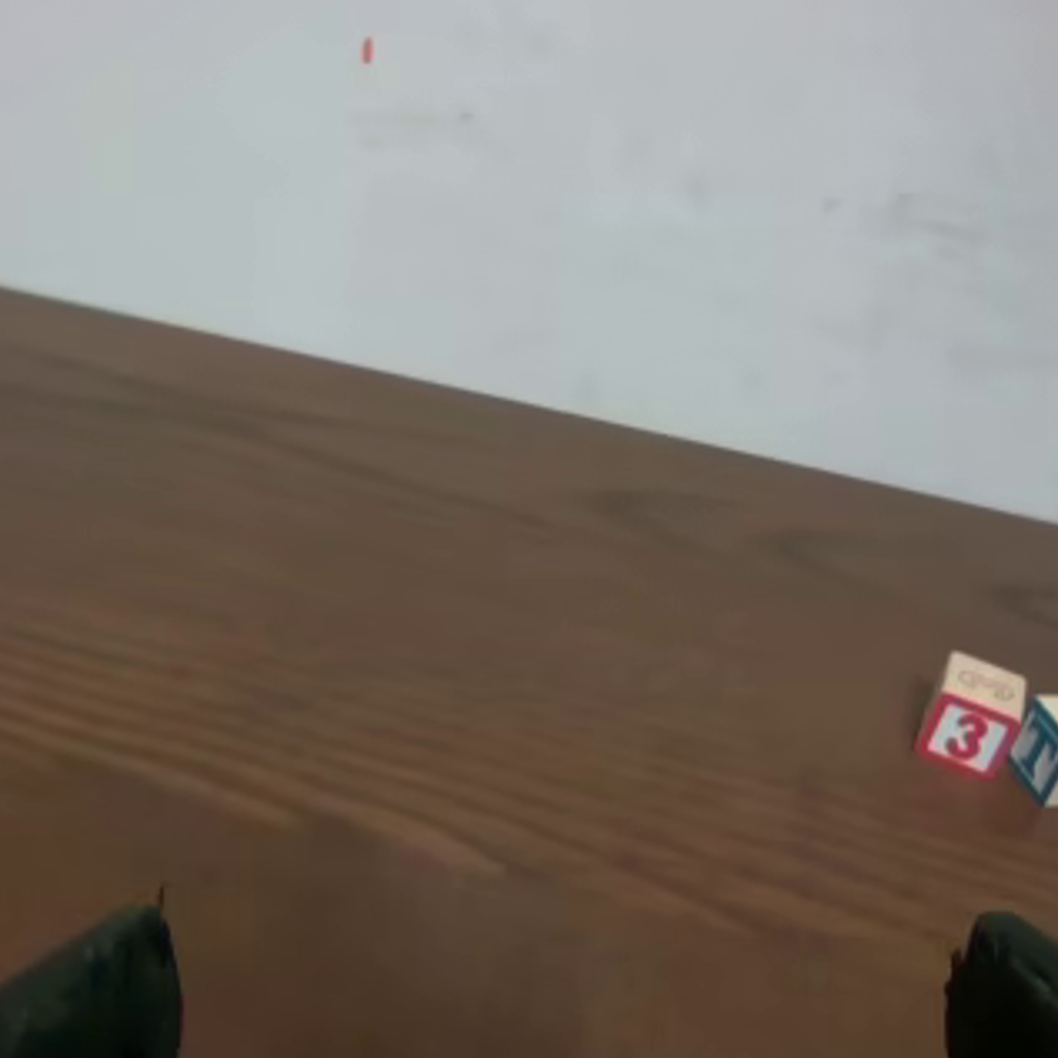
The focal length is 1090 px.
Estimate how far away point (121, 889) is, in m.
0.292
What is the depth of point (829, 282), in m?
0.561
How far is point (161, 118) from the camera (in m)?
0.571
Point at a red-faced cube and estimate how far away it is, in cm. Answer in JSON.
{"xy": [972, 719], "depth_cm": 39.2}
